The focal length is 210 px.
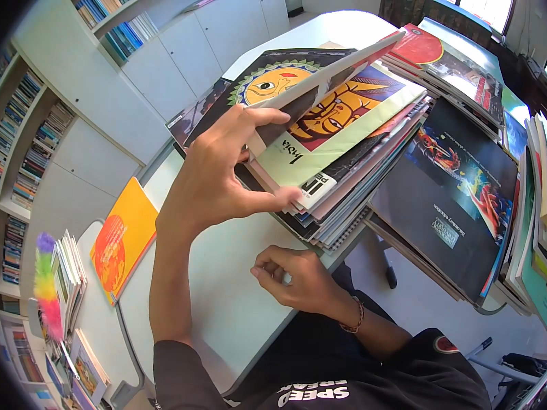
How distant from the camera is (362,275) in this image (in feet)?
3.178

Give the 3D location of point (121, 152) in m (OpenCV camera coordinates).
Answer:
(-1.104, -0.375, 1.180)

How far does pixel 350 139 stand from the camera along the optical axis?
0.744ft

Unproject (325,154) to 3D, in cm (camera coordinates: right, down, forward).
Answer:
(5.8, -5.8, 22.9)

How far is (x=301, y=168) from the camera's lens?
9.15 inches

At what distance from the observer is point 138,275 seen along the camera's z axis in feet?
1.273

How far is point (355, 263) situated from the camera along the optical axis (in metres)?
0.964

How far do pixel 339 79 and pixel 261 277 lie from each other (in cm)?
27.9

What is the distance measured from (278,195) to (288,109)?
3.69 inches

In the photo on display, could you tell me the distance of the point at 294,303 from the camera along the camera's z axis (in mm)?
260

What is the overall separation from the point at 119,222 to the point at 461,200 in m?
0.726

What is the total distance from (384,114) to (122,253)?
59.9 cm

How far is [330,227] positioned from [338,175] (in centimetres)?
7.9

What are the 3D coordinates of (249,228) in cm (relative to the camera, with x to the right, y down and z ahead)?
(-4.6, 4.4, 39.1)

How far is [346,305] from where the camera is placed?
268 mm

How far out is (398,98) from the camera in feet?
0.765

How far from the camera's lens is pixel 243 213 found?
0.650 feet

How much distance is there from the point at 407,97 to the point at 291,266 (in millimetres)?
291
